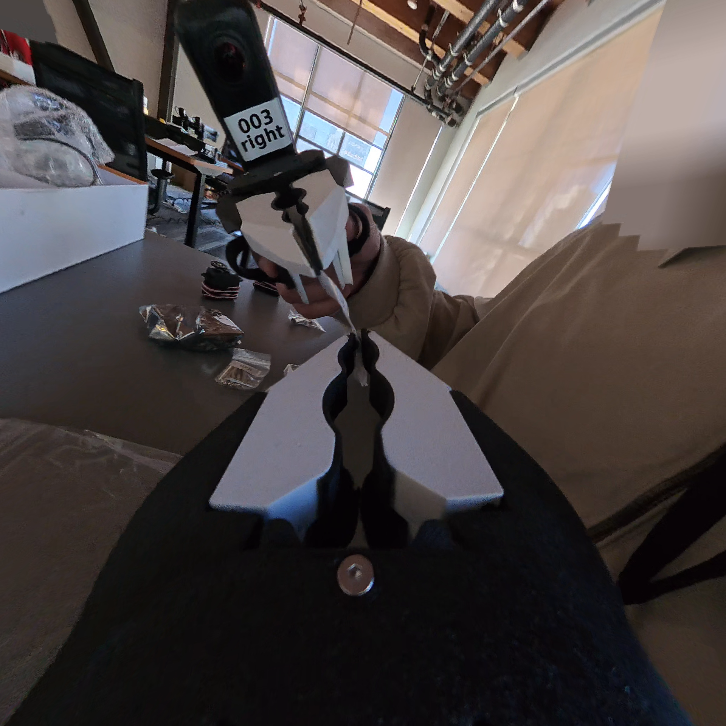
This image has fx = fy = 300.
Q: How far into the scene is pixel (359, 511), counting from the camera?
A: About 9.0 inches
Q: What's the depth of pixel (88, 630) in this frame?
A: About 1.8 inches
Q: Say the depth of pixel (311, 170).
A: About 8.0 inches
